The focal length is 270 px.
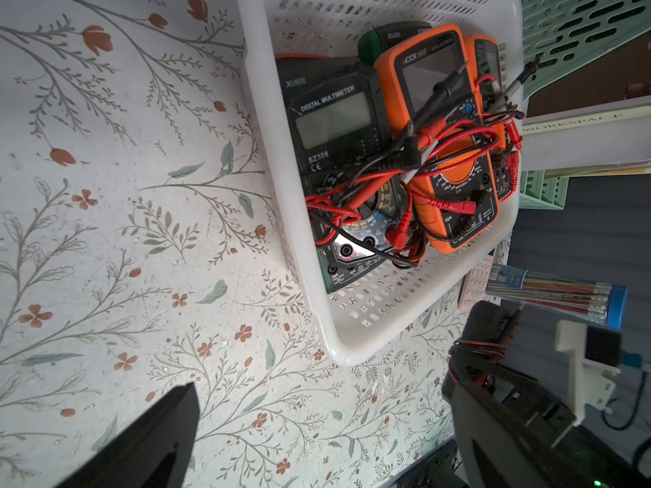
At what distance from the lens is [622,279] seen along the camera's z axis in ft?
1.841

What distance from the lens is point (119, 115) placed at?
18.5cm

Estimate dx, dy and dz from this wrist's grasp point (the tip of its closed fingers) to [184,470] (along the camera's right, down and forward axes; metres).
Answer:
(-0.045, 0.020, -0.005)

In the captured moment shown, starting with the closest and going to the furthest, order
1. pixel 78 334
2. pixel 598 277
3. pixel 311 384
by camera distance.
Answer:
pixel 78 334
pixel 311 384
pixel 598 277

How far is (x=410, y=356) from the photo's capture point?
0.448m

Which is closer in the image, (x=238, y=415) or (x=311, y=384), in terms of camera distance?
(x=238, y=415)

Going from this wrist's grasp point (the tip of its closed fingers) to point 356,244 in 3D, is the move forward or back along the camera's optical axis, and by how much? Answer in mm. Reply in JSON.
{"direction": "forward", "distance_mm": 100}

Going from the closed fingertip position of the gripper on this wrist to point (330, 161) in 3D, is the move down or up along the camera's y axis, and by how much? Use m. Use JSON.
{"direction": "up", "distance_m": 0.100}

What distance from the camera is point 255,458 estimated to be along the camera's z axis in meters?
0.288

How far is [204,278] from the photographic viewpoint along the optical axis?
0.234 metres

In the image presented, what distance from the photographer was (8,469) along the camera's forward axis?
17.2 centimetres

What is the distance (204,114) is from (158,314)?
0.505ft

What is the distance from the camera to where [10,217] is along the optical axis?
160mm

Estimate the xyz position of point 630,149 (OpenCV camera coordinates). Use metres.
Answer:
(0.353, -0.102, 0.322)

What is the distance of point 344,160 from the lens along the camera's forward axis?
178mm

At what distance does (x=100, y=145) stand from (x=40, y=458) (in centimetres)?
20.1

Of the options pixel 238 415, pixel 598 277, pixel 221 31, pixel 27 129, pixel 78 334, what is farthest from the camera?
pixel 598 277

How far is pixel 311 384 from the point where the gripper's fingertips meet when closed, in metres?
0.253

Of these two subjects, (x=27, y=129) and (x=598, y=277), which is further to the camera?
(x=598, y=277)

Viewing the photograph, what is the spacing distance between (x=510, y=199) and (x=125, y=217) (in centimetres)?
43.3

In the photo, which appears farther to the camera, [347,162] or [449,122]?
[449,122]

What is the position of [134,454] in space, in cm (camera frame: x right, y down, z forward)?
(-4.7, 4.8, 6.6)

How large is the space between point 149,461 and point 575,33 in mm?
509

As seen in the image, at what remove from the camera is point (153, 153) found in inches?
7.86

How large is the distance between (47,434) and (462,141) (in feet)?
1.215

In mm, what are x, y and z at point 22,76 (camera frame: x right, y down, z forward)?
(-176, -91, 156)

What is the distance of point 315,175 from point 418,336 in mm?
372
